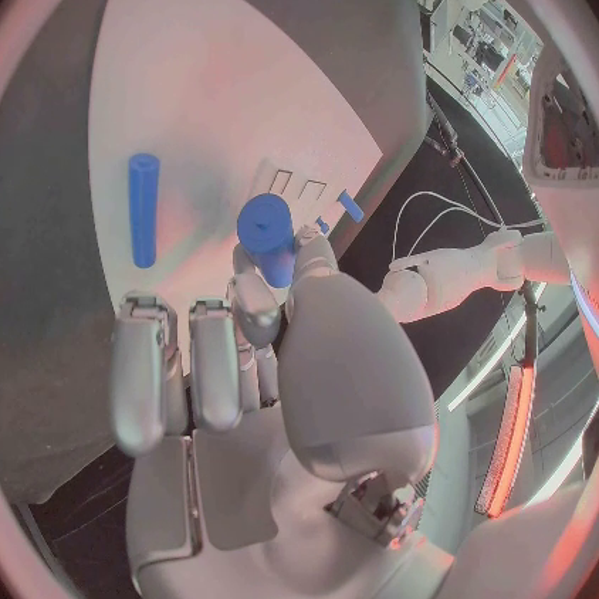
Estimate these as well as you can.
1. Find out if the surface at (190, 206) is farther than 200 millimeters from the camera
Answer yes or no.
no
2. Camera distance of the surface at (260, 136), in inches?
approximately 4.2 inches
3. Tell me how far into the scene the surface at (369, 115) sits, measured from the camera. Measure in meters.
approximately 0.177 meters
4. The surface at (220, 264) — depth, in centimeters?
approximately 17.6 centimeters
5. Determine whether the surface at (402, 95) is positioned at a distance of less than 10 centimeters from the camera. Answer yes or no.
no
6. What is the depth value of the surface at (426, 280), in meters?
approximately 0.352 meters
